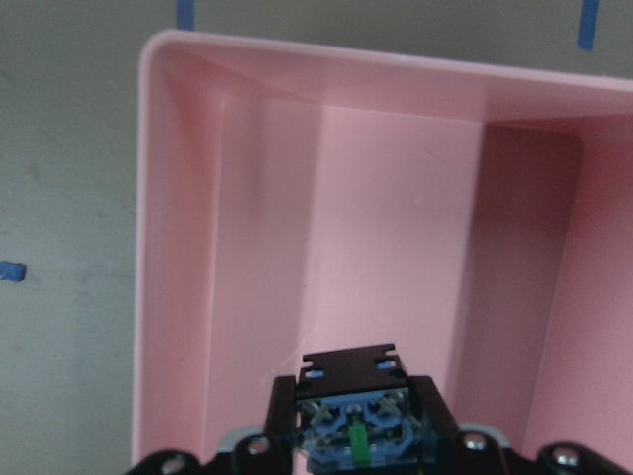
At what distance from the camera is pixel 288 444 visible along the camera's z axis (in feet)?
0.397

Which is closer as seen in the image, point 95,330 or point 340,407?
point 340,407

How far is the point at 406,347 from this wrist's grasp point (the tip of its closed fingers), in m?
0.142

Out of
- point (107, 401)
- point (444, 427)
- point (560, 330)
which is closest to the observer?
point (444, 427)

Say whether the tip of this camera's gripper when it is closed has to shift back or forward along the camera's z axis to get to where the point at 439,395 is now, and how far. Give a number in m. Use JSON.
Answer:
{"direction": "back", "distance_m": 0.020}

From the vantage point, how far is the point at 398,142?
27.3cm

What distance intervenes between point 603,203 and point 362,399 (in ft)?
0.660

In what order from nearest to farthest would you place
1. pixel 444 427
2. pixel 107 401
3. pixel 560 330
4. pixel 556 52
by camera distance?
pixel 444 427
pixel 556 52
pixel 560 330
pixel 107 401

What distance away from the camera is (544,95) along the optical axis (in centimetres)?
19.5

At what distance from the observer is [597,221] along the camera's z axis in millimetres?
259

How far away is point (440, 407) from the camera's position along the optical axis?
13.3 centimetres

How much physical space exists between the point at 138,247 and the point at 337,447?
110 millimetres

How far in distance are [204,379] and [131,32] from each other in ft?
0.708

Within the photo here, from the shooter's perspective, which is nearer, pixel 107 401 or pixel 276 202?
pixel 276 202

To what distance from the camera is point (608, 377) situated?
0.793 ft

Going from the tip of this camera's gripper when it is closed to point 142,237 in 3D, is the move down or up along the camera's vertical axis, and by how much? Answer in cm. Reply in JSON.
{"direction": "up", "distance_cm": 5.8}

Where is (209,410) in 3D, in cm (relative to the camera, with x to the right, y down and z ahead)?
(-7.1, 11.2, 30.1)

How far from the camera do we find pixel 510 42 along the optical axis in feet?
0.866

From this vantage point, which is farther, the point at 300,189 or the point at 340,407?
the point at 300,189

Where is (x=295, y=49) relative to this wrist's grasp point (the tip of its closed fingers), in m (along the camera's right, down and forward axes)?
(-0.021, -0.128, 0.011)

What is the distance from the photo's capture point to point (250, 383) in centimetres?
29.7

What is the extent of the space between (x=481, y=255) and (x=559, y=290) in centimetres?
5.4

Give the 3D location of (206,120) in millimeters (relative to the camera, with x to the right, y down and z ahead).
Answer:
(-61, -65, 250)

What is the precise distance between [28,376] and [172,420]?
5.17 inches

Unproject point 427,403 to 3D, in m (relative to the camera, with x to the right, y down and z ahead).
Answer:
(0.033, 0.049, 0.136)

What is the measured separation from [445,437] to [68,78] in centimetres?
27.9

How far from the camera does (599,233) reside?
0.256 metres
